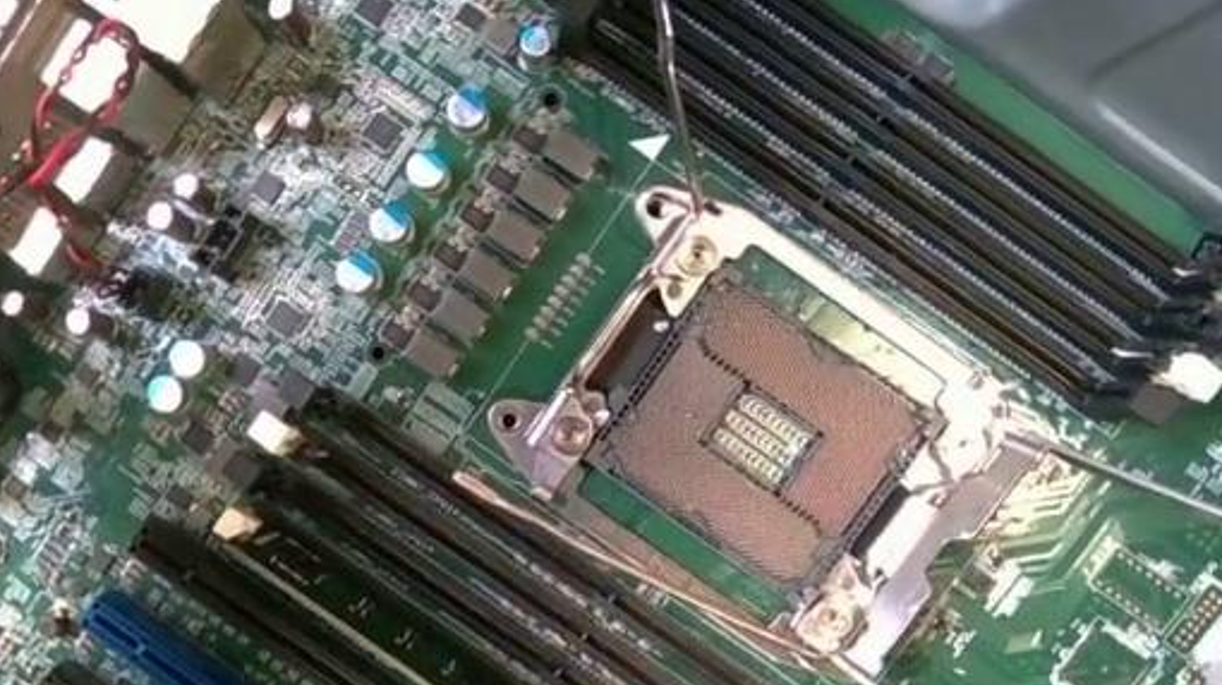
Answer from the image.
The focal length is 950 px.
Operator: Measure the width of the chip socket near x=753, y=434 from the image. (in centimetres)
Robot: about 5.8 cm
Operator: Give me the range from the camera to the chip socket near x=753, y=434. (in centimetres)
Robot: about 20.5 cm
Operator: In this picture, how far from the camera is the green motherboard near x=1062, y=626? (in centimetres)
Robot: about 20.5 cm
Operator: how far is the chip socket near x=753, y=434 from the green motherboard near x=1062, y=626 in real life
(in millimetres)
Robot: about 80 mm
